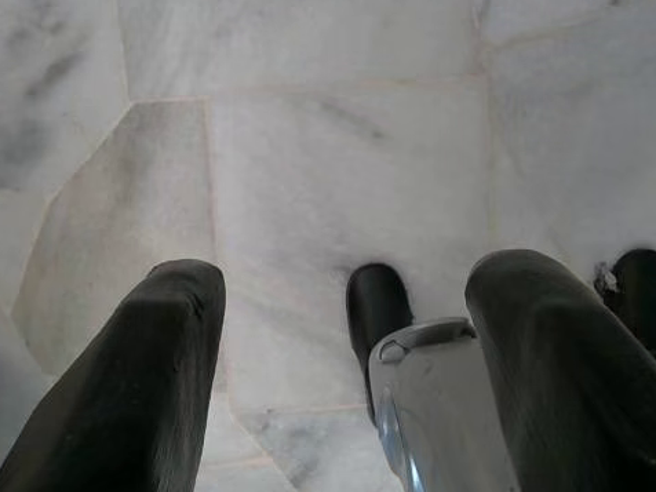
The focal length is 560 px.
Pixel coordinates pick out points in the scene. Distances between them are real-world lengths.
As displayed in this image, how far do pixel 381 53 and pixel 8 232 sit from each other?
477mm

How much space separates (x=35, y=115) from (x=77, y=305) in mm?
226

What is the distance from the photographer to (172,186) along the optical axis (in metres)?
0.635

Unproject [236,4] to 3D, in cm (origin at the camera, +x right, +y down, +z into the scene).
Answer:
(-10.3, -27.1, 62.1)

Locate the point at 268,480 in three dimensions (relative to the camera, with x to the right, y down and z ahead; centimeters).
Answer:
(-7.1, 27.4, 65.0)

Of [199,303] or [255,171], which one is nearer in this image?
[199,303]

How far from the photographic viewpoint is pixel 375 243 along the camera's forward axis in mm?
635

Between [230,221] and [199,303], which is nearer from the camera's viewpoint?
[199,303]

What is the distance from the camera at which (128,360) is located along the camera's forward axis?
0.065 meters

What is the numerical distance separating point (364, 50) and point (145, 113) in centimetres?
25.8

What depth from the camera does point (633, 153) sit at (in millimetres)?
624

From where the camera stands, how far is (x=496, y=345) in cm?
8.5

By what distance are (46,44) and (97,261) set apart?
25.4 centimetres

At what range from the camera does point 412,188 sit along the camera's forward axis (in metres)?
0.631

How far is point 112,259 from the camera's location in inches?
25.26

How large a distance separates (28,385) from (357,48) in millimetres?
558

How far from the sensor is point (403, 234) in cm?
63.4

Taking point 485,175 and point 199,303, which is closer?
point 199,303

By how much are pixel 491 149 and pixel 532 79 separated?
0.290ft

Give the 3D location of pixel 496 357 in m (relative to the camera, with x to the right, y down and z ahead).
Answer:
(0.026, 0.017, 0.087)

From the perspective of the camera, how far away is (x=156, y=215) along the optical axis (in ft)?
2.090
